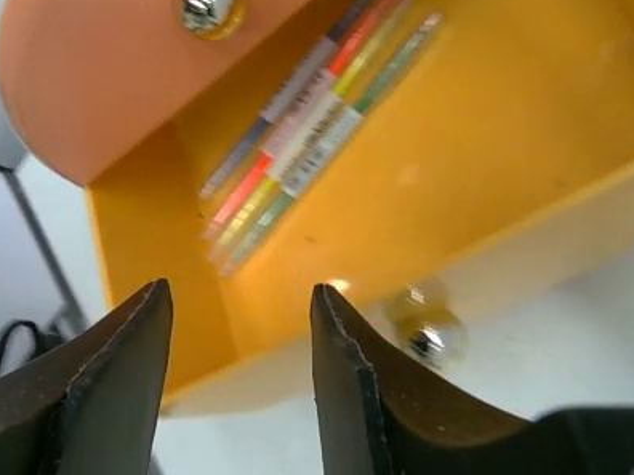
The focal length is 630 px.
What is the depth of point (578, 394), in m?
0.298
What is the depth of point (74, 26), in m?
0.196
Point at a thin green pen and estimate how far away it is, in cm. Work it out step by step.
Pixel: (314, 163)
Edge pixels: (222, 268), (441, 15)
Apparent span = √((441 − 222)² + (268 − 15)²) = 335 px
True span ≈ 15.3 cm
Depth = focal length × true span / apparent span = 630 × 15.3 / 335 = 28.8 cm
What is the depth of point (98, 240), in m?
0.263
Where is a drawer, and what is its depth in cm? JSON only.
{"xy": [580, 111], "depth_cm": 22.7}
